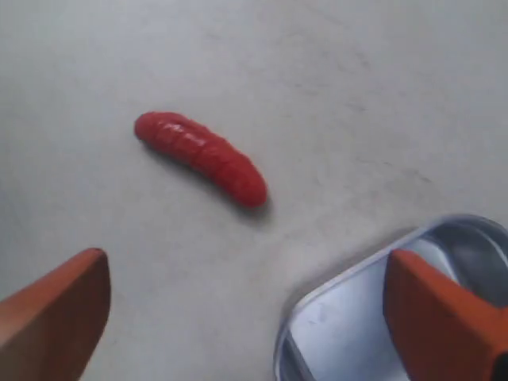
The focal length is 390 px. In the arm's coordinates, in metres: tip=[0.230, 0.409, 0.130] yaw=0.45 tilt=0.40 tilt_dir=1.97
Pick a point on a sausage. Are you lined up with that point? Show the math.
Sausage: pixel (202, 157)
Spot straight below the gripper: (243, 231)
Error right in the image ≈ -0.025 m
Error up in the image ≈ 0.047 m
Image right, in the arm's axes = (cos(yaw), sin(yaw)) = (cos(0.45), sin(0.45)) = (0.900, 0.435)
Image up, in the arm's axes = (-sin(yaw), cos(yaw)) = (-0.435, 0.900)
Move = error right * image right + error up * image up = -0.025 * (0.900, 0.435) + 0.047 * (-0.435, 0.900) = (-0.043, 0.031) m
Target = tip + move = (0.230, 0.409) + (-0.043, 0.031) = (0.187, 0.440) m
Distance to move = sqrt((-0.043)^2 + 0.031^2) = 0.053 m
Lined up (within 0.02 m)? 0.053 >= 0.02, so no
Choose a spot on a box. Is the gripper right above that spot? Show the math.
Box: pixel (341, 284)
Spot straight below the gripper: (243, 231)
Error right in the image ≈ 0.065 m
Error up in the image ≈ -0.034 m
Image right, in the arm's axes = (cos(yaw), sin(yaw)) = (cos(0.45), sin(0.45)) = (0.900, 0.435)
Image up, in the arm's axes = (-sin(yaw), cos(yaw)) = (-0.435, 0.900)
Move = error right * image right + error up * image up = 0.065 * (0.900, 0.435) + (-0.034) * (-0.435, 0.900) = (0.073, -0.002) m
Target = tip + move = (0.230, 0.409) + (0.073, -0.002) = (0.303, 0.407) m
Distance to move = sqrt(0.073^2 + (-0.002)^2) = 0.073 m
Lined up (within 0.02 m)? 0.073 >= 0.02, so no
